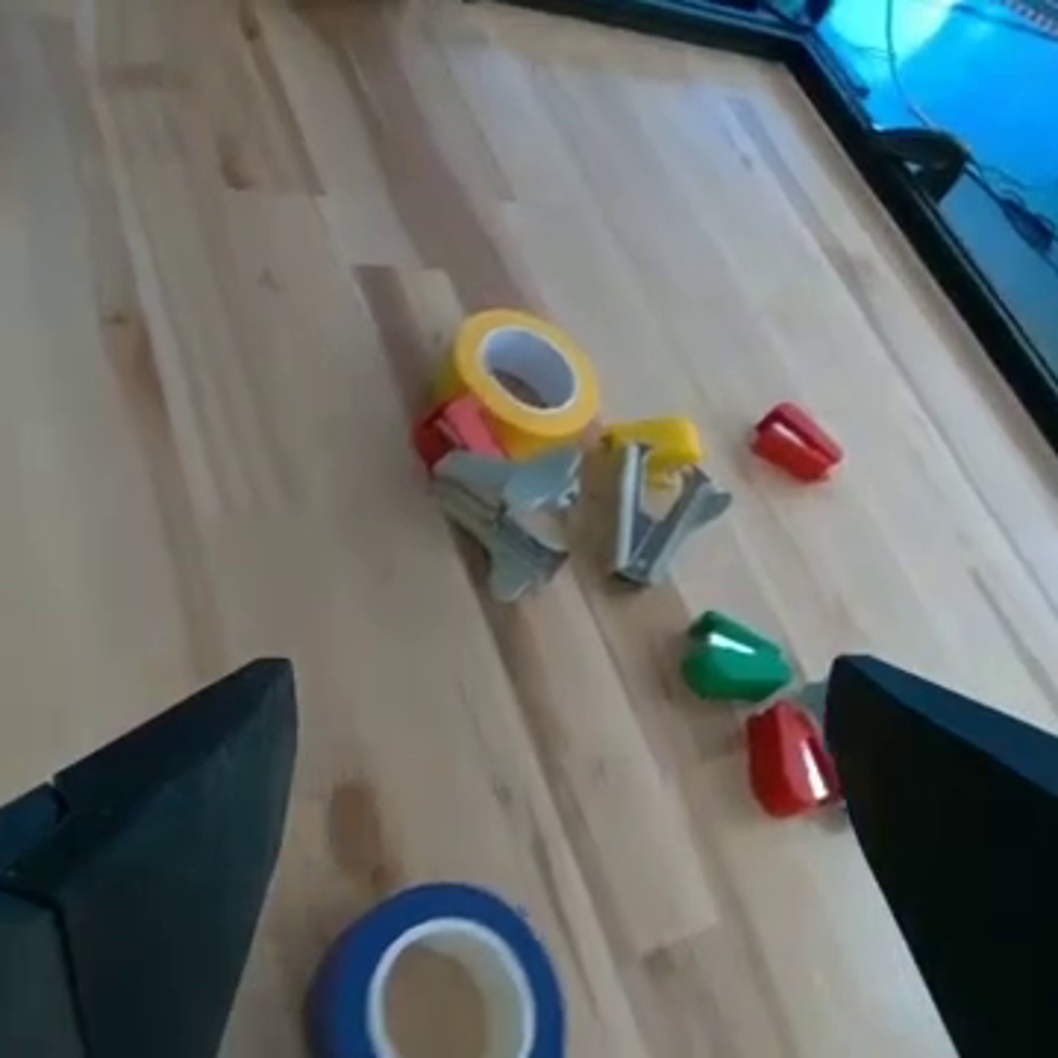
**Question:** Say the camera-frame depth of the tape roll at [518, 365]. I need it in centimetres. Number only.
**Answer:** 38.8

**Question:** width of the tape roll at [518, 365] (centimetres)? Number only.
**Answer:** 6.1

